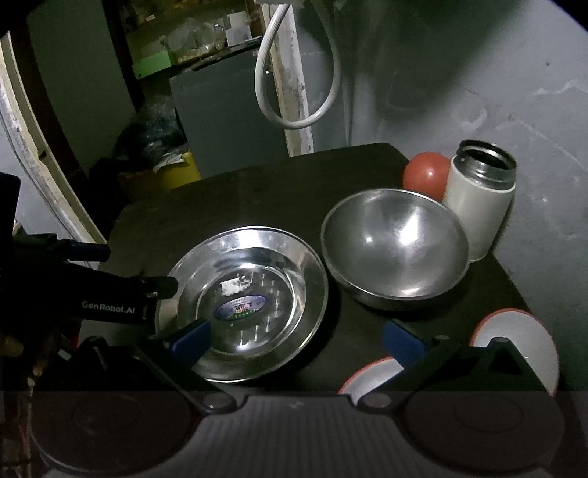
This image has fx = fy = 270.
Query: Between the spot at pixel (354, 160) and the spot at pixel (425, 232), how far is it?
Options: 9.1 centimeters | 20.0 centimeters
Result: 20.0 centimeters
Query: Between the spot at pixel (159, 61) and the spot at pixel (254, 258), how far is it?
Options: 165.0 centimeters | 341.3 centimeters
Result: 165.0 centimeters
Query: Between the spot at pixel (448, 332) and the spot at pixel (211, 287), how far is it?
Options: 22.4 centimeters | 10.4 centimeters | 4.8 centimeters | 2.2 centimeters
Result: 22.4 centimeters
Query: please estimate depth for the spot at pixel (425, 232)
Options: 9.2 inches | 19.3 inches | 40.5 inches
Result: 9.2 inches
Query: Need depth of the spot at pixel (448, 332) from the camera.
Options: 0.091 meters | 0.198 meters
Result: 0.198 meters
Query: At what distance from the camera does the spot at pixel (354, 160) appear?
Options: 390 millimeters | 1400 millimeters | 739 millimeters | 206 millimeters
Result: 390 millimeters
